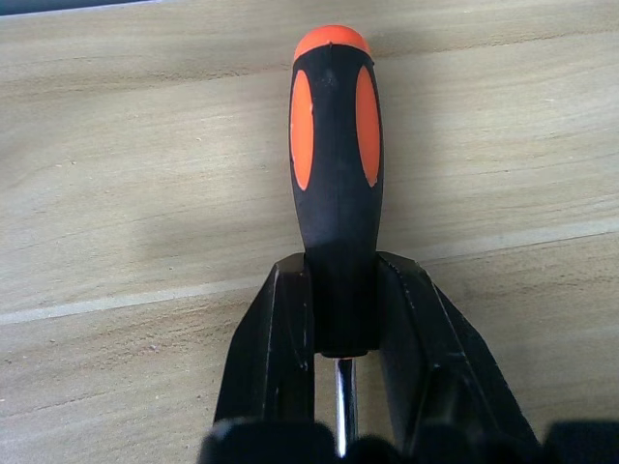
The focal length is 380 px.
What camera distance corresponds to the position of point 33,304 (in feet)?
0.354

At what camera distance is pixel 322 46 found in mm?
93

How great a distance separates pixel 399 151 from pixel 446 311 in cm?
6.2

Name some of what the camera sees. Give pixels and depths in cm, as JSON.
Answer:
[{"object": "screwdriver", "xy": [334, 164], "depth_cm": 9.0}]

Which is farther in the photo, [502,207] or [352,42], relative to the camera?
[502,207]

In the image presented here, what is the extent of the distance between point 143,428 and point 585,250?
5.29 inches

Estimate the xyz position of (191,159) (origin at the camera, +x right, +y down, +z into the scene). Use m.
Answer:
(-0.037, -0.023, 0.119)

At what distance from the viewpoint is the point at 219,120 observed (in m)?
0.122

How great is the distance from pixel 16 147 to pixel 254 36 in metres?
0.085

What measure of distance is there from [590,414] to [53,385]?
14.3 cm

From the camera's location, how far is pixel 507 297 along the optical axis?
108 millimetres

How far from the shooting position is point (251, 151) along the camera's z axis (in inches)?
4.69

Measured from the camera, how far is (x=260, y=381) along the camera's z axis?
0.205 feet

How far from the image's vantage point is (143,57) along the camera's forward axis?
0.416 ft

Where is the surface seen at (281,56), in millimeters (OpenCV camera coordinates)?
(-9, -59, 127)

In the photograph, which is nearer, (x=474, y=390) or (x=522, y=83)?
(x=474, y=390)

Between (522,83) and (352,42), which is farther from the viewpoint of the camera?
(522,83)

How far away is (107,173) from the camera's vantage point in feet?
0.386
